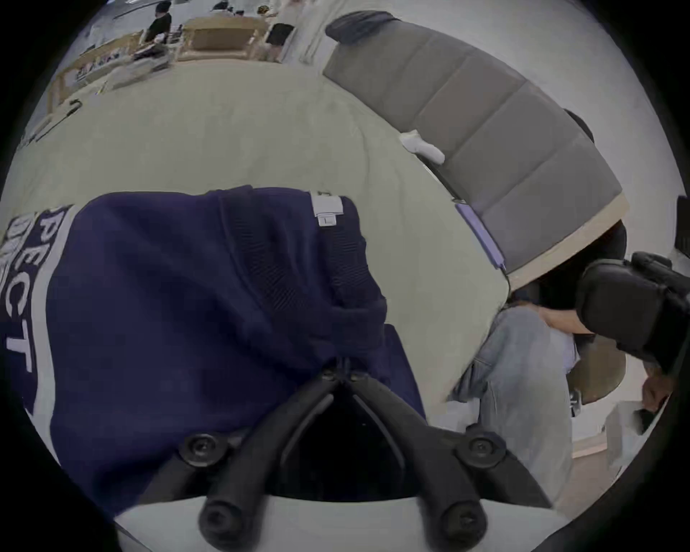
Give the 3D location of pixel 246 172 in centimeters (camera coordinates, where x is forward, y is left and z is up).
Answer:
(15.9, 9.1, 9.6)

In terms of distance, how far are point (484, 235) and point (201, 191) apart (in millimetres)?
488

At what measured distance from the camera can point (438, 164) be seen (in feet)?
1.45

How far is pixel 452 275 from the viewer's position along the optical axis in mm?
225

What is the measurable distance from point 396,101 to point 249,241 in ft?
2.14

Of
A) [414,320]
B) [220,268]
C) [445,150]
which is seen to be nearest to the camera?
[220,268]

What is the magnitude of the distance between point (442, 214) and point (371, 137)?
19.5 centimetres

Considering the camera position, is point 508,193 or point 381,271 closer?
point 381,271

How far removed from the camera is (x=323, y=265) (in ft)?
0.34

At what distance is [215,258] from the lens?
0.279 feet

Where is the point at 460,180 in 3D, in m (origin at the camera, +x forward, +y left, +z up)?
(0.422, -0.288, 0.241)

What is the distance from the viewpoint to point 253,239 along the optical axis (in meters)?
0.09

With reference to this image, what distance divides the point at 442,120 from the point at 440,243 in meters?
0.40

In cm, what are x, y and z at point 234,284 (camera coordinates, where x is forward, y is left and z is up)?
(8.9, 5.3, -0.4)

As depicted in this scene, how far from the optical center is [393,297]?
16.8cm

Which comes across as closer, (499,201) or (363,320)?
(363,320)

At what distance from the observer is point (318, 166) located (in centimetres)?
20.5

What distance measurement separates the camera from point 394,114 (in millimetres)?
481

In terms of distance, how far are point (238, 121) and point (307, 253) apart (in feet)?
0.78

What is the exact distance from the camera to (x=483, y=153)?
0.35 meters

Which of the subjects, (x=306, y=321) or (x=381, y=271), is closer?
(x=306, y=321)

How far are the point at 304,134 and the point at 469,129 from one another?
40.4cm

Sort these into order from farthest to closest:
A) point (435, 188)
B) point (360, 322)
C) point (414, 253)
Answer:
point (435, 188)
point (414, 253)
point (360, 322)
